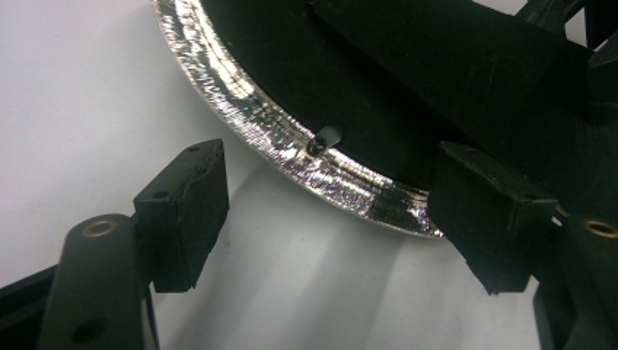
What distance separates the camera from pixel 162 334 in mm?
87

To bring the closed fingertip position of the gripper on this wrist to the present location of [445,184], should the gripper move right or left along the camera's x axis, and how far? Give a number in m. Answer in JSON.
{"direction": "right", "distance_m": 0.033}

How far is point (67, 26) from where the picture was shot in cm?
13.5

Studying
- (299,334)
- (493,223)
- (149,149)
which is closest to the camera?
(493,223)

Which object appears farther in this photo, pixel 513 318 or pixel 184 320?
pixel 513 318

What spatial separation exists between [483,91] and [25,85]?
0.543 feet

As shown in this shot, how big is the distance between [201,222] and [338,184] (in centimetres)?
4.2

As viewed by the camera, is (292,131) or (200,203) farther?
(292,131)

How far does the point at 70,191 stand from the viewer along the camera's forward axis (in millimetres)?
101

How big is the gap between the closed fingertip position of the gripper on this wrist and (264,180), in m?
0.024

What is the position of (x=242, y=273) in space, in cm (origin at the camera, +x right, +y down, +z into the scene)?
(-2.1, 3.1, 10.0)

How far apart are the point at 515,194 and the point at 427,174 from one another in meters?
0.038

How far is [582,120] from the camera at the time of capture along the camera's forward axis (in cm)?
10.4

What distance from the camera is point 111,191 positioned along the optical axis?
104 mm

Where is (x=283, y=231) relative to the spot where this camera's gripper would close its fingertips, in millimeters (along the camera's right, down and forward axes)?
(-14, 24, 1)

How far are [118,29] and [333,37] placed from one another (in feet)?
0.324

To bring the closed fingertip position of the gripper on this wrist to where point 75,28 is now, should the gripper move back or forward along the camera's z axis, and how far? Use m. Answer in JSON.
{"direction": "forward", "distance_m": 0.028}

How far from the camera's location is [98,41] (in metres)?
0.135

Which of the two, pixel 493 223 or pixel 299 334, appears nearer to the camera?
pixel 493 223

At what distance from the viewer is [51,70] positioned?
123mm

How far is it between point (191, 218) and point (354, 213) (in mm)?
49

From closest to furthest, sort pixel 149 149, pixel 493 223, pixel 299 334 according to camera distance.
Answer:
pixel 493 223 < pixel 299 334 < pixel 149 149

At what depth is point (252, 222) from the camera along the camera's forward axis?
109 millimetres

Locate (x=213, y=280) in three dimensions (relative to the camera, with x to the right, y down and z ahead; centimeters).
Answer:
(-2.9, 3.2, 9.7)

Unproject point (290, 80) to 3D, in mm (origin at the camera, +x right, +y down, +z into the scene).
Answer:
(-6, -31, 105)

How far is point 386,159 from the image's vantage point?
0.103 m

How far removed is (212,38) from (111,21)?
0.242ft
